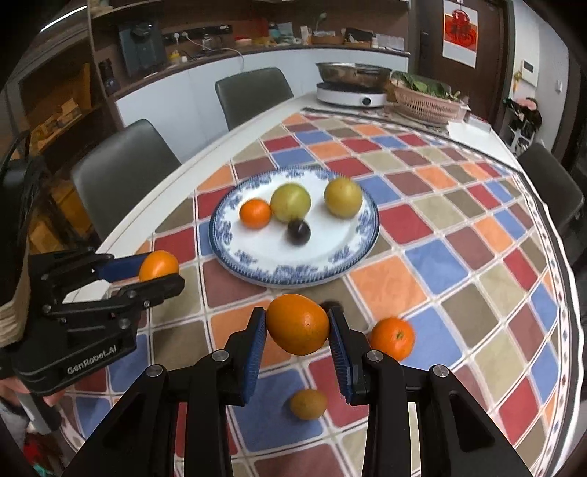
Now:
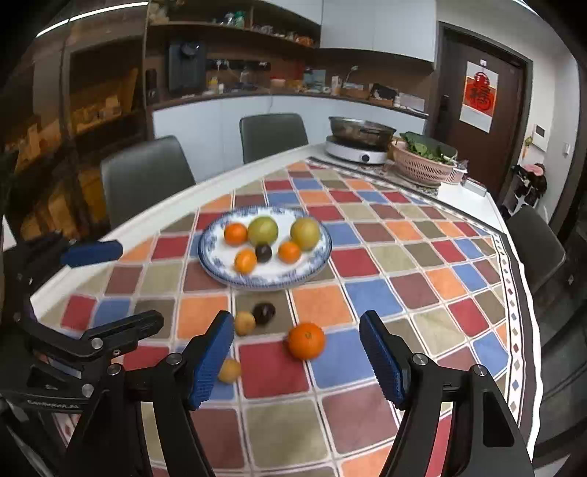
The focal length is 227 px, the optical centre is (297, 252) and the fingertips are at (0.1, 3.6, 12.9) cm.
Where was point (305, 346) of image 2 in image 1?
[399, 350]
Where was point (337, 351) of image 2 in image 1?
[421, 340]
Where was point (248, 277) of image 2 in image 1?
[292, 269]
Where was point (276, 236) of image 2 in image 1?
[309, 206]
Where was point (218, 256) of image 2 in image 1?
[242, 248]
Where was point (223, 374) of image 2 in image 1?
[309, 415]
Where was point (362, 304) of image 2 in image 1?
[430, 274]
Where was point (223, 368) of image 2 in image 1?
[307, 407]
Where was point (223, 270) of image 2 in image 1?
[255, 267]
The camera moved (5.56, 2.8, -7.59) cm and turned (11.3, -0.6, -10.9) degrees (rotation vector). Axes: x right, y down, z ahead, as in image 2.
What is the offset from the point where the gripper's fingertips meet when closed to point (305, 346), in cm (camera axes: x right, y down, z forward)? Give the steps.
In image 1: (399, 350)
Lens distortion: too large to triangulate
Depth by eye ≈ 21.3 cm
Right of the camera ≈ 0.8 cm
Down from the camera ≈ 9.3 cm
Offset = (right, down, depth) − fingertips = (0.8, 9.3, 21.3) − (0.1, 3.6, 12.9) = (0.7, 5.7, 8.4) cm
Between the fingers? no
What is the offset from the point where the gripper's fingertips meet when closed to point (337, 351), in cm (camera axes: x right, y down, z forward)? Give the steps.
In image 1: (421, 340)
Lens distortion: too large to triangulate
Depth by eye ≈ 23.7 cm
Right of the camera ≈ 4.5 cm
Down from the camera ≈ 11.2 cm
Offset = (right, down, depth) − fingertips = (4.5, 11.2, 23.7) − (0.1, 3.6, 12.9) = (4.4, 7.6, 10.8) cm
Between the fingers? no
